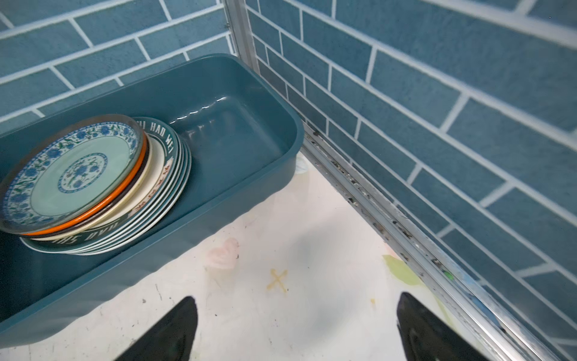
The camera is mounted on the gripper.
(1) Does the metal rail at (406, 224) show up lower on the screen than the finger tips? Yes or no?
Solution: no
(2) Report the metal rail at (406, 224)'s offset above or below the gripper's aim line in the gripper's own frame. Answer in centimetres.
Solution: down: 8.1 cm
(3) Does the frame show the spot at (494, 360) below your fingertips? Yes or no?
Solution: yes
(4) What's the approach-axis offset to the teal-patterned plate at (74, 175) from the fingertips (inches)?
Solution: 6.3 in
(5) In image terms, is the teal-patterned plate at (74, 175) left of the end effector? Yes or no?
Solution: yes
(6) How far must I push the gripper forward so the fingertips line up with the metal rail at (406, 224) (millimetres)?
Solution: 168 mm
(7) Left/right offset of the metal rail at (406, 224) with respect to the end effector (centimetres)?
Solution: right: 16.0 cm
